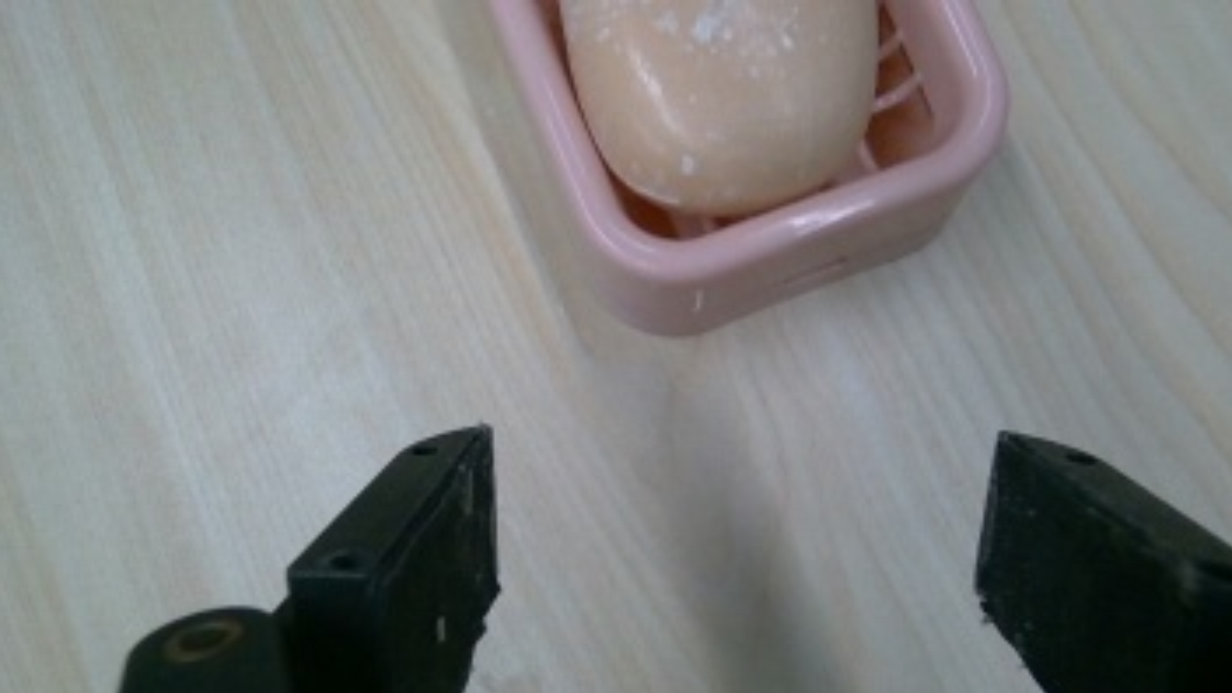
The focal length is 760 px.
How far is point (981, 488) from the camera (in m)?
0.161
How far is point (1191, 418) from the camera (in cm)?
16.2
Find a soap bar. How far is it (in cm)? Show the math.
Position in the image: (722, 85)
Edge pixels: (582, 108), (869, 108)
Size in the image = 869 - 582 = 287 px
Actual size ≈ 5.0 cm
Depth = focal length * actual size / size in the image = 760 * 5.0 / 287 = 13.2 cm
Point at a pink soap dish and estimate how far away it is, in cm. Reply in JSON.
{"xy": [684, 271], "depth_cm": 13.1}
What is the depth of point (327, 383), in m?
0.165
